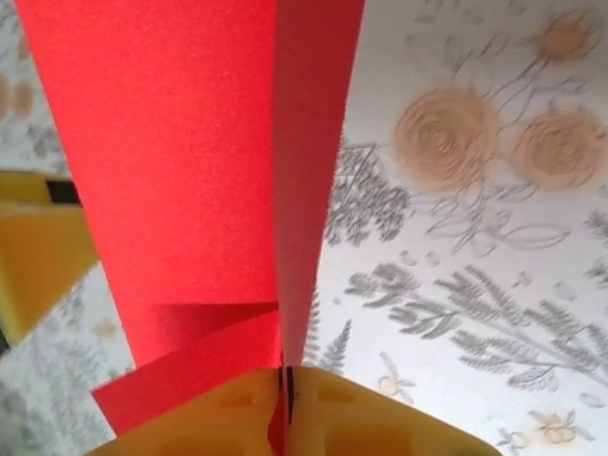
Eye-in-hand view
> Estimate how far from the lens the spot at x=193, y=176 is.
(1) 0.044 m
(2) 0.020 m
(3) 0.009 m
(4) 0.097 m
4
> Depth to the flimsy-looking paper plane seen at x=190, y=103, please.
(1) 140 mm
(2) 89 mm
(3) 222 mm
2
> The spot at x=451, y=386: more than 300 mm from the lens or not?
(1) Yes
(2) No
2
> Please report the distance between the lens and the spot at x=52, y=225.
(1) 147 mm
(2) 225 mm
1
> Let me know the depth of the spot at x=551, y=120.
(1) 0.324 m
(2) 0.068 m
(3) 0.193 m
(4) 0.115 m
3
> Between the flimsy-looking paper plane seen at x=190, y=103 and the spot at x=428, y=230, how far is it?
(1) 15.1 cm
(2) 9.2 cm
1
